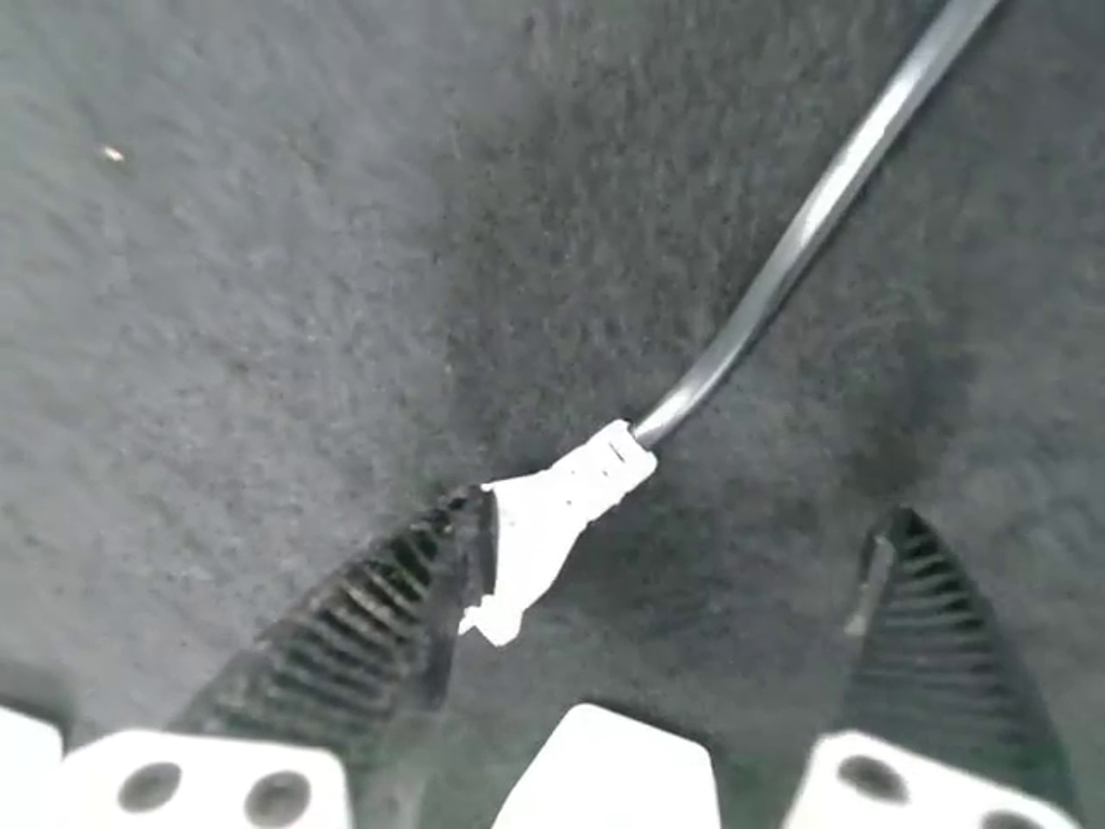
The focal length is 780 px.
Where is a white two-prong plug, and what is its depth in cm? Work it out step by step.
Pixel: (548, 517)
Edge pixels: (489, 483), (570, 551)
Apparent span = √((570 − 489)² + (551 − 483)²) = 106 px
Physical span ≈ 1.8 cm
Distance from the camera = focal length × physical span ÷ apparent span = 780 × 1.8 ÷ 106 = 13.2 cm
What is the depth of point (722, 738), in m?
0.15
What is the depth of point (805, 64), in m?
0.10
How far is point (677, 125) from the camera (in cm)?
9.9
